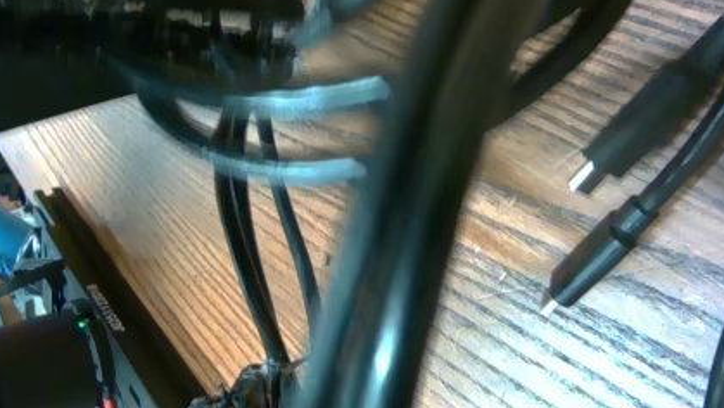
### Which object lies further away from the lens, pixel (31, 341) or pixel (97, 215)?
pixel (97, 215)

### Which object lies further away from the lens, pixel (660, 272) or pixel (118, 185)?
pixel (118, 185)

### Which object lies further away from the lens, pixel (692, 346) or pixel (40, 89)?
pixel (692, 346)

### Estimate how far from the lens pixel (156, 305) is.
32.3 centimeters

